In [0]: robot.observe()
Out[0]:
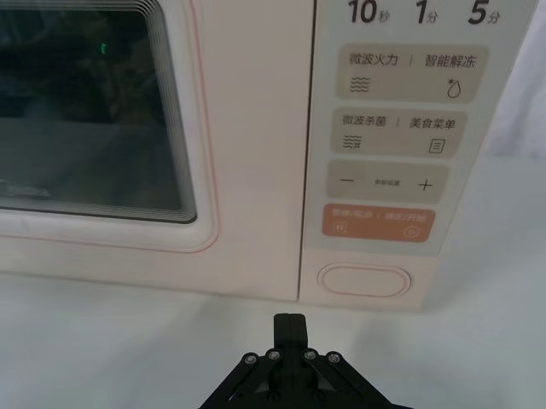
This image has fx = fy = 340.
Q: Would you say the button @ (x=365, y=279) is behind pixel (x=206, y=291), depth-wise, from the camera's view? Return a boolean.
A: false
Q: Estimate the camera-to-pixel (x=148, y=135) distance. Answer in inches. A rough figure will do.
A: 7
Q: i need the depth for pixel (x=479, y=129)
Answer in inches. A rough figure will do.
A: 6
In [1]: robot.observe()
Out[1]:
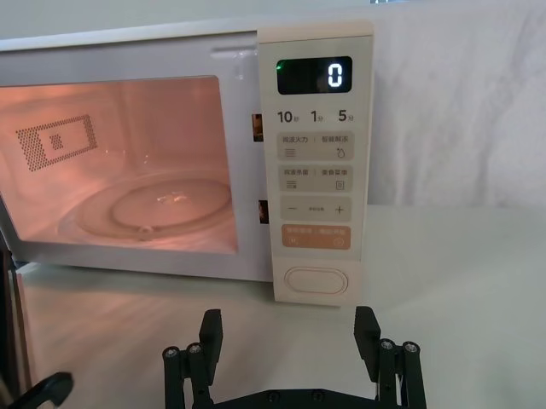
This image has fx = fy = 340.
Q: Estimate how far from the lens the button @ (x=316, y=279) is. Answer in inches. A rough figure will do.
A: 12
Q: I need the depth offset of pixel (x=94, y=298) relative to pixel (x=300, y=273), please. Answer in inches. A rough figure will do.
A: 2
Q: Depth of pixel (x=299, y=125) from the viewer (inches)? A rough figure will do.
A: 10
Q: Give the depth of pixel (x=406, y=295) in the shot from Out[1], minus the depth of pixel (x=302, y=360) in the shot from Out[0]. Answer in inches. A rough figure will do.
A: 8
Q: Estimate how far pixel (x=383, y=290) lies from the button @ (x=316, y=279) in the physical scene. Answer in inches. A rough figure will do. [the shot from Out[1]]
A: 4
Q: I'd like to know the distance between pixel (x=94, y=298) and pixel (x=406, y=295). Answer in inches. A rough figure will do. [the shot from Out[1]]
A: 13
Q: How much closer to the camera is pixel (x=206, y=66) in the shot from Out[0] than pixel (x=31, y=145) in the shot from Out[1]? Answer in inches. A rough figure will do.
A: 9
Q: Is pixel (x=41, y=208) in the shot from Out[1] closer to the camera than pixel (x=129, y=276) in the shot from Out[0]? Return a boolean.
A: false
